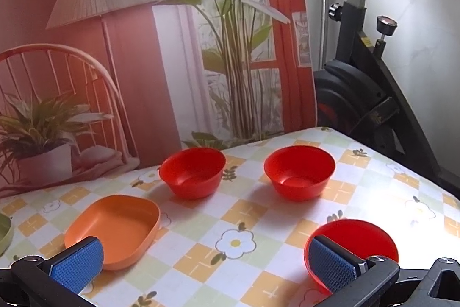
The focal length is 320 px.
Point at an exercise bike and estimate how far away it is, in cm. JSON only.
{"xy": [362, 101], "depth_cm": 80.3}
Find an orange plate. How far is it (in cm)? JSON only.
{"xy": [125, 222], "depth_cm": 53.0}
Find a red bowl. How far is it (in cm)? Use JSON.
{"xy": [299, 171], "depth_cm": 55.9}
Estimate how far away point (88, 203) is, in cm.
60.4
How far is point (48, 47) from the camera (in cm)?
58.2
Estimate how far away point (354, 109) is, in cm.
84.4
